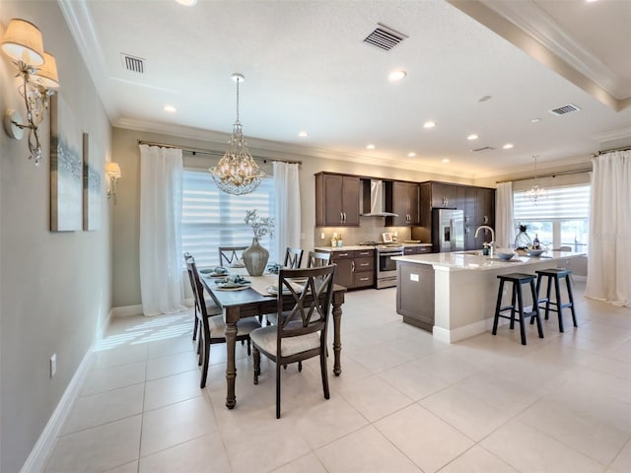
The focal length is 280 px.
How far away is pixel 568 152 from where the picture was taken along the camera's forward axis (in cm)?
584

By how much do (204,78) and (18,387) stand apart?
2.91 metres

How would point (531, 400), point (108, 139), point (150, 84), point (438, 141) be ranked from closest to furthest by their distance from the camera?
point (531, 400), point (150, 84), point (108, 139), point (438, 141)

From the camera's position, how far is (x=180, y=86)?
311 cm

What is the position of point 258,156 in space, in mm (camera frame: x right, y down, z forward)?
(-1038, -1471, 5055)

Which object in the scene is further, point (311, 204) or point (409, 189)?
point (409, 189)

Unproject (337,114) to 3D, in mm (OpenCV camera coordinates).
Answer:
(314, -1726, 3912)

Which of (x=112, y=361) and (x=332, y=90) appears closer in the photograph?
(x=112, y=361)

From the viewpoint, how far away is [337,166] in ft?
19.7

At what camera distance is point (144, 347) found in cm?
302

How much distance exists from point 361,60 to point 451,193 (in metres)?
5.32

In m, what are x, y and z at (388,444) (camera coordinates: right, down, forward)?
(0.44, 1.24, 1.65)

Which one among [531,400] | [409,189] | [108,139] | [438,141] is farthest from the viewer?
[409,189]

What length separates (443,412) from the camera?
1939mm

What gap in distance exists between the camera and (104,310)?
3404 millimetres

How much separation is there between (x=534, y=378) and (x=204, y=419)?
2.66m

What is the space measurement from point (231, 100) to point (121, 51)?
46.6 inches

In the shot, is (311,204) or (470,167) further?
(470,167)

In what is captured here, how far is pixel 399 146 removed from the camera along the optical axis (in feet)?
18.0

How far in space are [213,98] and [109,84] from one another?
107 cm

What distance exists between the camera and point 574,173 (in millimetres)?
6336

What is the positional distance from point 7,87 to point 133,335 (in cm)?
292

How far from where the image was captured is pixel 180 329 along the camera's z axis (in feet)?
11.7
